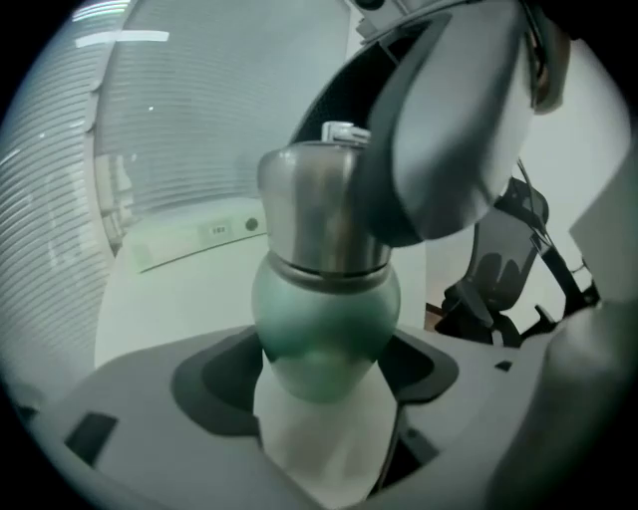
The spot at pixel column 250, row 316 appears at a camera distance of 0.149 meters.
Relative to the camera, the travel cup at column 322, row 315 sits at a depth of 0.048 meters.
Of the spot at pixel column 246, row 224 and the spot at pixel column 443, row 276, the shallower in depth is the spot at pixel column 246, row 224.
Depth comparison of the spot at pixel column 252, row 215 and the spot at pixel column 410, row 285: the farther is the spot at pixel column 252, row 215.
